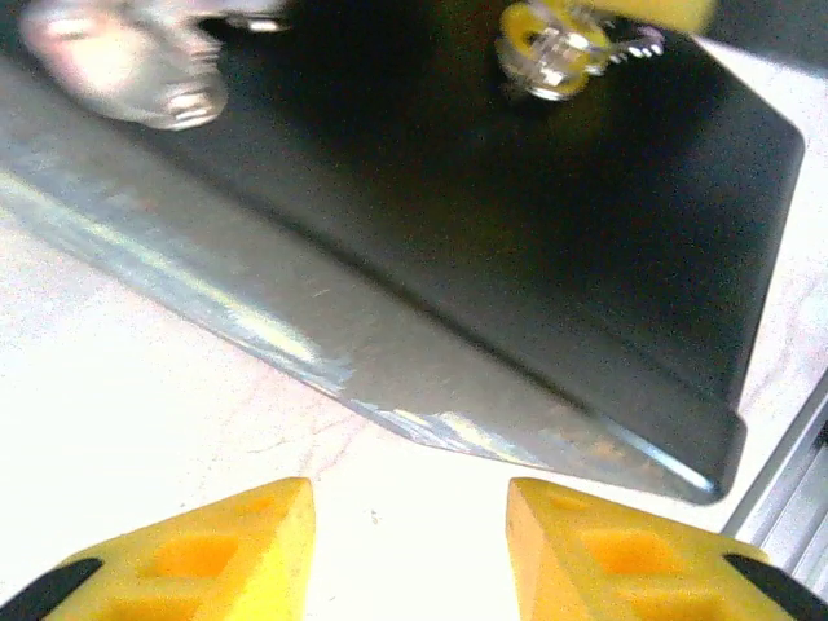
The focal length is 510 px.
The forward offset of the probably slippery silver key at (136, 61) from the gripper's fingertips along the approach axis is 0.007 m.
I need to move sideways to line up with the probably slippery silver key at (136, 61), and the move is 0.037 m to the left.
